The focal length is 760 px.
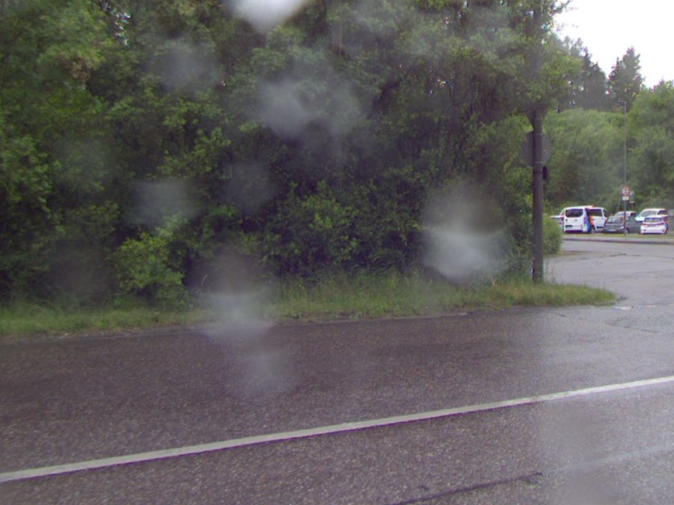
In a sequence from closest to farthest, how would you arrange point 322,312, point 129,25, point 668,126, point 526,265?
point 322,312 < point 129,25 < point 526,265 < point 668,126

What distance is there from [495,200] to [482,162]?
0.74 meters

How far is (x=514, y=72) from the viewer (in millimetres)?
12382

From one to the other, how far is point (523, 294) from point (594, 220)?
45104 mm

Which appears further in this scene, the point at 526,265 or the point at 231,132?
the point at 526,265

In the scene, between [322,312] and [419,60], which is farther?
[419,60]

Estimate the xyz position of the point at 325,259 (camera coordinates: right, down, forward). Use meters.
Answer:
(-0.17, 0.10, 11.69)

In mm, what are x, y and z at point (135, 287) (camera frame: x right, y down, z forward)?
(-3081, 512, 12007)

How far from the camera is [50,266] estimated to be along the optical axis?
1091 cm

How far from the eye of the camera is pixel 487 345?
40.9 feet

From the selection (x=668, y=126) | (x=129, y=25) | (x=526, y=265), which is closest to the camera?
(x=129, y=25)

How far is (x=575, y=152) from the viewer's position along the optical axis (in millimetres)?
72010

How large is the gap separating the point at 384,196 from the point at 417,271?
1379 mm

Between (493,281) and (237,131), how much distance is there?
15.0 ft

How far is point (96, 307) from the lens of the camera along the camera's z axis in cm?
957

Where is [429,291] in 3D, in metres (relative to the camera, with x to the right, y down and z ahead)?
(1.36, 0.55, 11.17)

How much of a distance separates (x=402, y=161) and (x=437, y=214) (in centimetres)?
139

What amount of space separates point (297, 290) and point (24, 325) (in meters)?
3.81

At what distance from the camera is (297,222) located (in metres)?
11.8

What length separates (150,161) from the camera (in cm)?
1094

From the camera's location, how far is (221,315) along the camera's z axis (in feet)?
30.6

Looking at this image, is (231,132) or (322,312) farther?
(231,132)

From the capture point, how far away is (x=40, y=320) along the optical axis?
854cm
